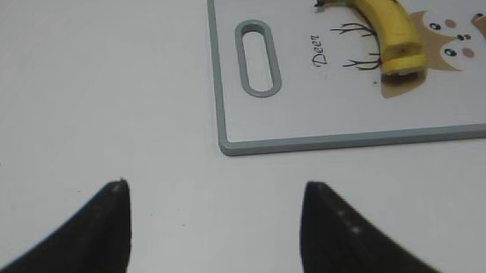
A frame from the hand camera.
Please say distance from gripper finger tip until the cutting board @ (227, 139). In mm, please. A rough figure will do. -> 279
